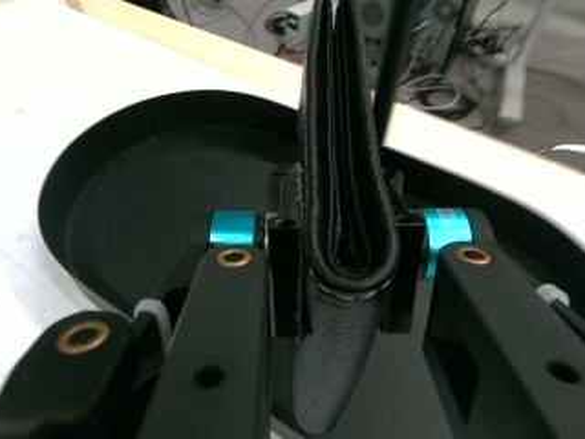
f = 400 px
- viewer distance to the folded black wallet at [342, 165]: 10 centimetres
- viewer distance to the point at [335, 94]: 10 centimetres
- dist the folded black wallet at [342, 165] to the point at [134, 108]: 19 centimetres
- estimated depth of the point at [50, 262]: 21 centimetres
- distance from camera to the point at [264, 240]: 9 centimetres
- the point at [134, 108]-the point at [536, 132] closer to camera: The point at [134, 108]
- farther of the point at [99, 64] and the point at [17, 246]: The point at [99, 64]
